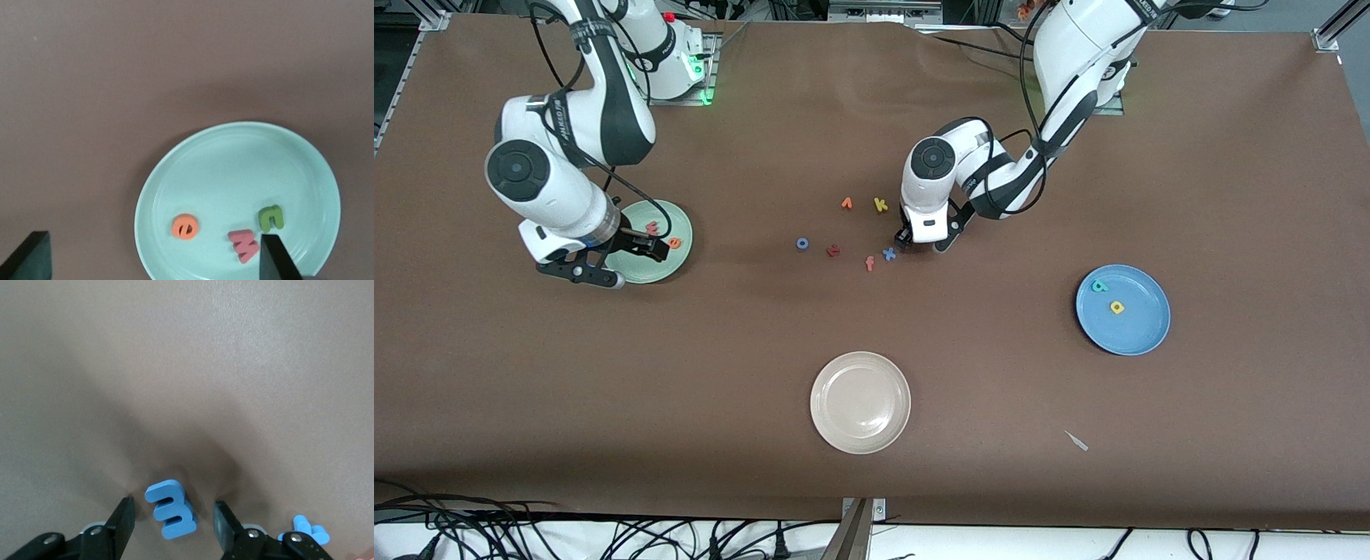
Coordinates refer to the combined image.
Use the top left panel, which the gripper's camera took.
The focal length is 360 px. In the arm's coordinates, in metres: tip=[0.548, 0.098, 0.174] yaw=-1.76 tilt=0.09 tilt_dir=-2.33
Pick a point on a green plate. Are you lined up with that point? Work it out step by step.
Green plate: pixel (226, 162)
Spot straight below the gripper: (154, 144)
Gap right in the picture ≈ 0.068 m
Gap up in the picture ≈ -0.019 m
Picture right, in the arm's axes = (cos(yaw), sin(yaw)) = (cos(-1.76), sin(-1.76)) = (-0.188, -0.982)
Picture up, in the arm's axes = (-sin(yaw), cos(yaw)) = (0.982, -0.188)
Move = gap right × picture right + gap up × picture up = 0.068 × (-0.188, -0.982) + (-0.019) × (0.982, -0.188) = (-0.031, -0.063) m
Target = tip + move = (0.548, 0.098) + (-0.031, -0.063) = (0.517, 0.035) m
Length of the move = √((-0.031)² + (-0.063)²) = 0.070 m
Lined up (within 0.02 m)? 0.070 ≥ 0.02, so no
